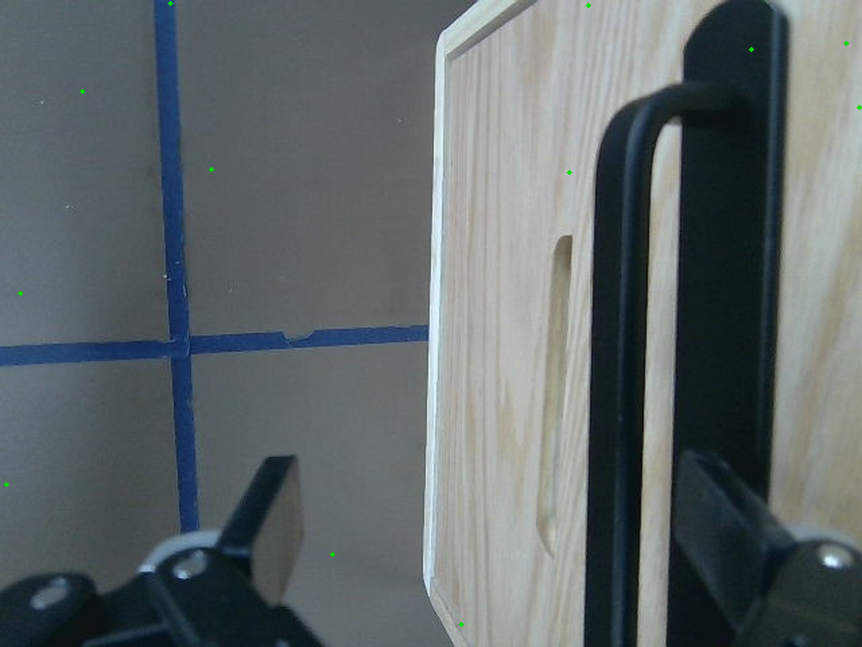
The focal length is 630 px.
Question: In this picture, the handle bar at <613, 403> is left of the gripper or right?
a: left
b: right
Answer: b

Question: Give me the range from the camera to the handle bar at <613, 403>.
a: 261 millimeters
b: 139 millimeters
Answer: b

